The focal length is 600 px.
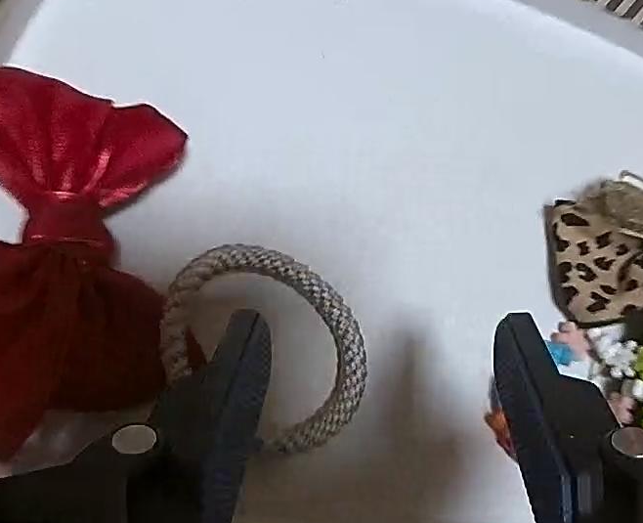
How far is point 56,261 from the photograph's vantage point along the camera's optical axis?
142 millimetres

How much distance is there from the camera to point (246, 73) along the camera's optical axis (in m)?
0.20

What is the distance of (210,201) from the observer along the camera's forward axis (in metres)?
0.18

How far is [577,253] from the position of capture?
0.19 metres

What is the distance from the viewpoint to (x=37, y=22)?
0.18m

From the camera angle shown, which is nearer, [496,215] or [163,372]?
[163,372]

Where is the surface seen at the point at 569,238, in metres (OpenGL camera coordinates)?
(0.086, 0.007, -0.197)

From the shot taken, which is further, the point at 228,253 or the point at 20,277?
the point at 228,253

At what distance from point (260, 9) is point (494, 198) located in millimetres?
110

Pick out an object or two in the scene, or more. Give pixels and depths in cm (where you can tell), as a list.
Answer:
- red bow (46, 232): 14.4 cm
- grey braided hair tie (334, 320)

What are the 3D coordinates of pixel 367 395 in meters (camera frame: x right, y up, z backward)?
(0.013, -0.039, -0.172)

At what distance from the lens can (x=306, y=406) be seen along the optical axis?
0.17 m

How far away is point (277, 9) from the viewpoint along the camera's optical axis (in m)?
0.21

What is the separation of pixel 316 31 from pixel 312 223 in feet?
0.25

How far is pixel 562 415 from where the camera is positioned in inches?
3.36

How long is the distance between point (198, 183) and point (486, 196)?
9.8cm

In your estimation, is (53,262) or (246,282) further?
(246,282)

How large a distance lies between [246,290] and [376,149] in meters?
0.07
